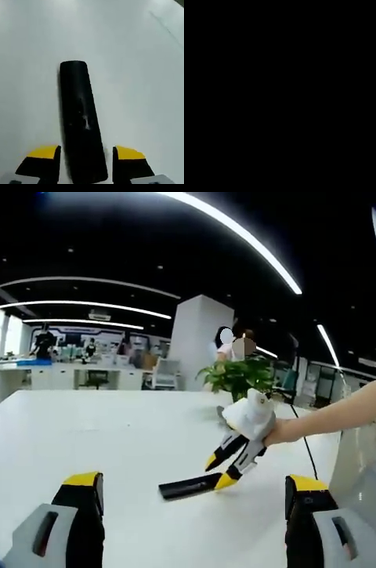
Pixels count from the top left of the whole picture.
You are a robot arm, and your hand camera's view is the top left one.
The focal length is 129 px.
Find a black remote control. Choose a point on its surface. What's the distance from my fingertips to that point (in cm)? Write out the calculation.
Where the fingertips would meet: pixel (95, 136), depth ≈ 12.8 cm
Black remote control: pixel (81, 117), depth ≈ 13.4 cm
Ahead = object depth - fingertip depth = 13.4 - 12.8 = 0.6 cm
Right of the fingertips ≈ -1.5 cm
Down from the fingertips ≈ -2.0 cm
Total distance = √(ahead² + right² + down²) = √(0.6² + (-1.5)² + (-2.0)²) = 2.6 cm
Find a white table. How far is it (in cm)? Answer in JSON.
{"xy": [163, 80], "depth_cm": 20.1}
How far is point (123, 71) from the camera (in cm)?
19.6
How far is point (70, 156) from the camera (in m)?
0.12
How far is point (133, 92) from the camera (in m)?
0.18
